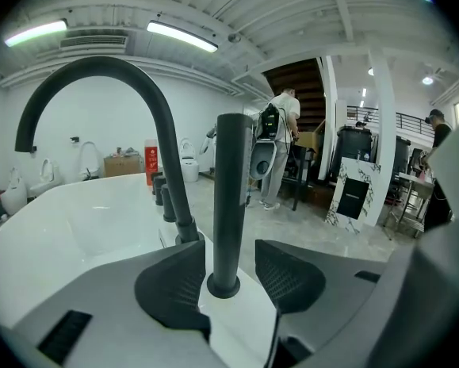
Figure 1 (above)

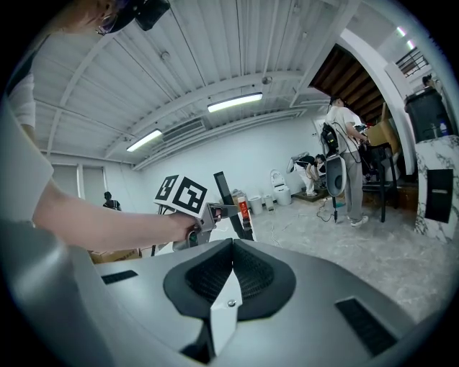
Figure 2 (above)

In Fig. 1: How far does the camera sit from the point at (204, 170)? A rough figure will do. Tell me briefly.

Maybe 4.2 m.

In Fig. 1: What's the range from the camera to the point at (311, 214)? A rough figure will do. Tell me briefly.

Maybe 1.7 m.

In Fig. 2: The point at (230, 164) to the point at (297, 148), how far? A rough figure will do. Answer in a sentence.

My estimate is 2.8 m.

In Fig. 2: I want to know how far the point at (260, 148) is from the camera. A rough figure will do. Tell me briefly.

Roughly 3.9 m.

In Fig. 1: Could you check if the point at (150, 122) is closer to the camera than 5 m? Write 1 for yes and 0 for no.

1

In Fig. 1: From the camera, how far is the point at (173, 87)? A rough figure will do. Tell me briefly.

Around 2.7 m.

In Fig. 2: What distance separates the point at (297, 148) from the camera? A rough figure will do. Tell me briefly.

About 3.8 m from the camera.

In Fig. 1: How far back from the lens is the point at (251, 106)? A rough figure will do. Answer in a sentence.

The camera is 5.1 m from the point at (251, 106).

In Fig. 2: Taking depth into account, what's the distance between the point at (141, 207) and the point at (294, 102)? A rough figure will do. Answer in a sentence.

They're about 7.3 m apart.

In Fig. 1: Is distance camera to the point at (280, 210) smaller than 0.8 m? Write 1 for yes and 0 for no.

0

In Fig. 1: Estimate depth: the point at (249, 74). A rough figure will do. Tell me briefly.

2.8 m from the camera.

